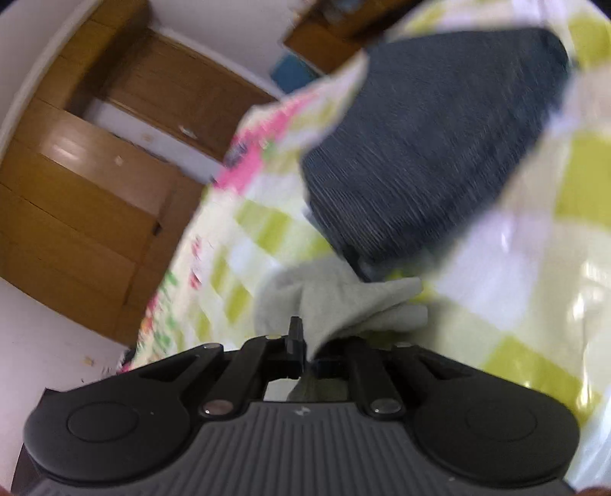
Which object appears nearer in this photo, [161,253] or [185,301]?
[185,301]

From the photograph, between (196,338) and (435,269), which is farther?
(196,338)

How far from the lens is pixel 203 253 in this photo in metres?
0.690

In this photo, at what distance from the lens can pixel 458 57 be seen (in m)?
0.142

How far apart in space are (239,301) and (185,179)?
81.37 inches

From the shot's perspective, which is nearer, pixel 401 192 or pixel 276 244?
pixel 401 192

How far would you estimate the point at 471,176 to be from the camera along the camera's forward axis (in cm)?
12.1

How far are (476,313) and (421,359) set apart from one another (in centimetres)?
5.5

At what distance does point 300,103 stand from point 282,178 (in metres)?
0.327

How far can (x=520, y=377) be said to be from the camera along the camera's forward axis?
8.4cm

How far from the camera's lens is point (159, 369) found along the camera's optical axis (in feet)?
0.223

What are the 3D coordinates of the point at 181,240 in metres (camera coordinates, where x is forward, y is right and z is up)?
(2.212, -1.008, 0.136)

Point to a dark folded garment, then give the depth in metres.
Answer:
(432, 145), 0.150 metres

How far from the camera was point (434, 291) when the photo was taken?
0.467ft

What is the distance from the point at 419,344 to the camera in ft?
0.440

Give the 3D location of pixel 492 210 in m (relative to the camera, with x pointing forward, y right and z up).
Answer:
(0.125, 0.101, 0.025)

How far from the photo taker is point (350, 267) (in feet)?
0.528

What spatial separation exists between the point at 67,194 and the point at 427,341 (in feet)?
8.522
